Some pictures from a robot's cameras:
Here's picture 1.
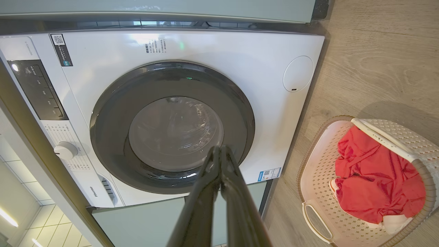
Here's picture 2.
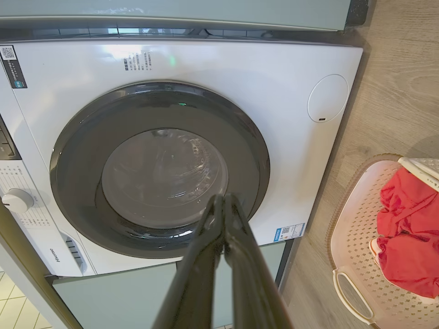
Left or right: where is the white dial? left
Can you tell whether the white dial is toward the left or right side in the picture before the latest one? left
